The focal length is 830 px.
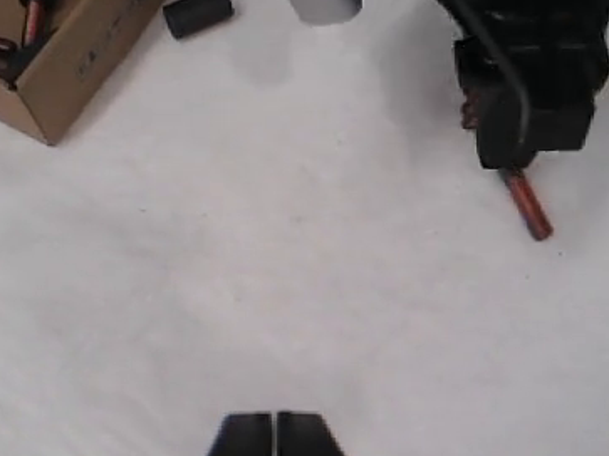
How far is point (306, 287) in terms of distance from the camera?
374mm

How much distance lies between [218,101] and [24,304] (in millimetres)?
137

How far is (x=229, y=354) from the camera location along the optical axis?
0.363 m

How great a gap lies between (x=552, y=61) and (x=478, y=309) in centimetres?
12.5

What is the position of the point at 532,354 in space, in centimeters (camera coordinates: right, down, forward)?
(9.7, 5.4, 35.8)

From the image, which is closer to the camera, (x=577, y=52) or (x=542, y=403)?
(x=577, y=52)

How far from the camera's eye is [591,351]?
0.357 metres

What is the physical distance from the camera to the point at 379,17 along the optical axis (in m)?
0.434

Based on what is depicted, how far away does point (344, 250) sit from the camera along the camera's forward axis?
0.381 metres

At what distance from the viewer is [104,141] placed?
0.410 metres

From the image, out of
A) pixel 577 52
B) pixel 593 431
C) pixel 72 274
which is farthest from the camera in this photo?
pixel 72 274

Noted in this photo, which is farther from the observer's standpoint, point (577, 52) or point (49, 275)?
point (49, 275)

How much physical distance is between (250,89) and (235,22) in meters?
0.043

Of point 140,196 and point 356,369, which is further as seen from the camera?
point 140,196

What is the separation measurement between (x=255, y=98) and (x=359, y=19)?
2.76 inches

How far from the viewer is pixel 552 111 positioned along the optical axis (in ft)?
0.910

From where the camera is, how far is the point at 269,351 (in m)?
0.362

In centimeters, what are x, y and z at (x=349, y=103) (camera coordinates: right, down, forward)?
(2.2, -6.2, 41.4)

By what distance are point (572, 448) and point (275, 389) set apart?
12.3 centimetres

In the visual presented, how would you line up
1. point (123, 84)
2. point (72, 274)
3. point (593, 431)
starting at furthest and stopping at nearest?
1. point (123, 84)
2. point (72, 274)
3. point (593, 431)

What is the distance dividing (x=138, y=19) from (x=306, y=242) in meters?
0.149

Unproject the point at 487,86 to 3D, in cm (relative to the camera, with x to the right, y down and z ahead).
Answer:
(6.6, -5.1, 30.5)

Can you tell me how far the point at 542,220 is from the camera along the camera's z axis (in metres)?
0.376
